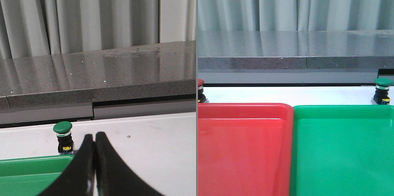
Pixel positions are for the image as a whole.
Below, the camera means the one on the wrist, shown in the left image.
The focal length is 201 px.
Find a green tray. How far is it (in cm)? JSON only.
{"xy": [17, 166], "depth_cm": 39.3}
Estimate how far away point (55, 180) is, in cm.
7.0
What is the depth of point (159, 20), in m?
1.05
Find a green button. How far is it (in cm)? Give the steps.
Pixel: (63, 137)
Opposite edges: (62, 121), (64, 153)
Size in pixels = sqrt((64 - 62)^2 + (153 - 121)^2) = 32 px
Actual size ≈ 6.5 cm
Depth = focal length * actual size / size in pixels = 201 * 6.5 / 32 = 40.8 cm
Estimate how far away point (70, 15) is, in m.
1.08
